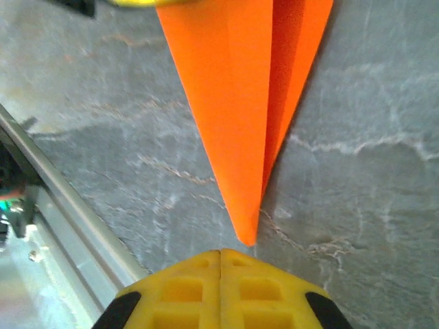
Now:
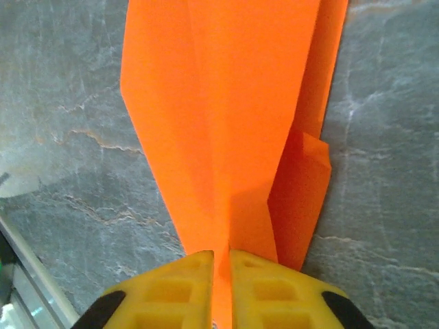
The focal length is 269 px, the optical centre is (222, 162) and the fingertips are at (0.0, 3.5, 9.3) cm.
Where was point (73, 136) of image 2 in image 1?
[102, 44]
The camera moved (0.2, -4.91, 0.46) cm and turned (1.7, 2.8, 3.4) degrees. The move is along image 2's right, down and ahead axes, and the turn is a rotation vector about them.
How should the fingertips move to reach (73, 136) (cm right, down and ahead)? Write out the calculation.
In image 1: (102, 44)
Lens distortion: small
With the camera's turn undone = (102, 44) rotated by (-1.7, -2.8, -3.4) degrees = (81, 58)
Shift in y = 58 - 136 = -78 px
Pixels from centre = 58 - 162 = -104 px
Depth = (focal length · move down - pixels from centre · move ahead) / shift = (269 · (-4.91) - (-104) · 0.46) / (-78) = (-1320.79 - (-47.84)) / (-78) = -1272.95 / (-78) = 16.3 cm
Right of the camera = (x - centre x) · depth / focal length = (73 - 222) · 16.3 / 269 = -9.0 cm
Down from the camera = (y - centre y) · depth / focal length = (136 - 162) · 16.3 / 269 = -1.6 cm
From the fingertips = (right, down, depth) - fingertips = (-9.0, -1.6, 16.3) - (0.0, 3.5, 9.3) = (-9.0, -5.1, 7.0) cm
Would closing now pinch that exact spot? no
